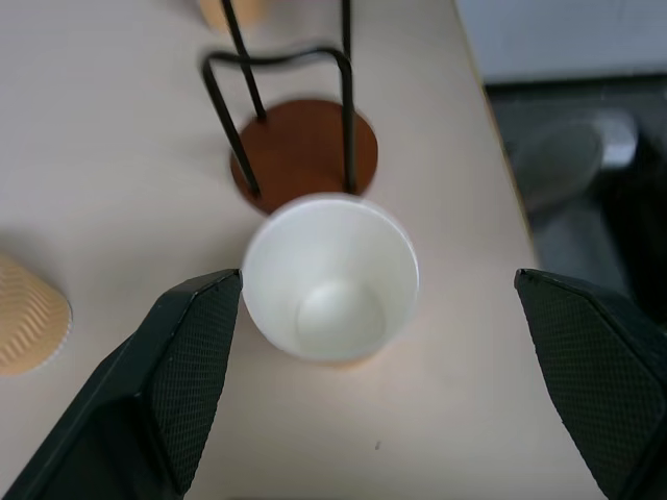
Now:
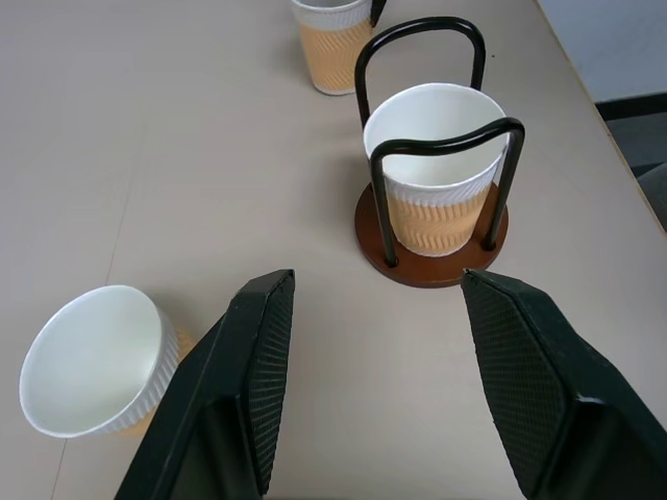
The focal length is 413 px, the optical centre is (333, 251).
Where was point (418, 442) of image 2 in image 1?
[275, 375]
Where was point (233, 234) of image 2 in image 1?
[106, 169]
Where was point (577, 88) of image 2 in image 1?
[467, 43]
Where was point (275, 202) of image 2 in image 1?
[154, 137]
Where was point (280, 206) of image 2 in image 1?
[159, 142]
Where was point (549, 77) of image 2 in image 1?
[443, 30]
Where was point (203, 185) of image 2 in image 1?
[76, 115]
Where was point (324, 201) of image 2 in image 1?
[205, 139]
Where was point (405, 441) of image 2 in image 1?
[263, 375]
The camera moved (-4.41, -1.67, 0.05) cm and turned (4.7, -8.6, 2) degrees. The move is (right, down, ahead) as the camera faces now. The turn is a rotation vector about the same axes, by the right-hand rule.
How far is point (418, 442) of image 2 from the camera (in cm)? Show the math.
In image 1: (275, 375)
Lens distortion: small
Corrected for the turn = (275, 375) rotated by (-4.7, 8.6, -2) degrees = (342, 413)
Shift in x = 342 − 418 = -76 px
Pixels from centre = 342 − 333 = 9 px
Depth = (focal length × move right − pixels from centre × move ahead) / shift = (413 × (-4.41) − 9 × 0.05) / (-76) = (-1821.33 − 0.45) / (-76) = -1821.78 / (-76) = 24.0 cm
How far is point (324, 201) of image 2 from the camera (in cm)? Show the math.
In image 1: (205, 139)
Lens distortion: small
Corrected for the turn = (205, 139) rotated by (-4.7, 8.6, -2) degrees = (269, 181)
Shift in x = 269 − 324 = -55 px
Pixels from centre = 269 − 333 = -64 px
Depth = (focal length × move right − pixels from centre × move ahead) / shift = (413 × (-4.41) − (-64) × 0.05) / (-55) = (-1821.33 − (-3.2)) / (-55) = -1818.13 / (-55) = 33.1 cm
